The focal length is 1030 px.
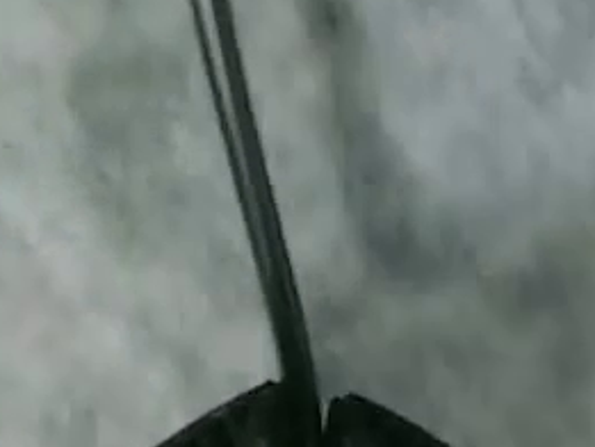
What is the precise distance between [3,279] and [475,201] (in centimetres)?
5.6

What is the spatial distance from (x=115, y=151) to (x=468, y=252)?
0.042m

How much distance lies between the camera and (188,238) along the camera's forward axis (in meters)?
0.120

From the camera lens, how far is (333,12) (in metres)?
0.109

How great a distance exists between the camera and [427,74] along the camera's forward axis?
111 mm

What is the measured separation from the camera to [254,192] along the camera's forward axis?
113 millimetres

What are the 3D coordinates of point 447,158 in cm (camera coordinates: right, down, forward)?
(1.7, -0.7, 11.5)

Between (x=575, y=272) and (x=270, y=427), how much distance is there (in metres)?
0.040

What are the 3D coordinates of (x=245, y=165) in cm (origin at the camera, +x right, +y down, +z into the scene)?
(-0.6, -0.6, 11.3)

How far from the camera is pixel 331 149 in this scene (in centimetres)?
11.5

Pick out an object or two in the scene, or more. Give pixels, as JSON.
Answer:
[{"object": "thin black cord", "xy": [249, 156]}]

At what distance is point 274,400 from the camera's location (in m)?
0.119

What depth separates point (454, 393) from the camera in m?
0.126

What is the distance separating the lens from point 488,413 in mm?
127
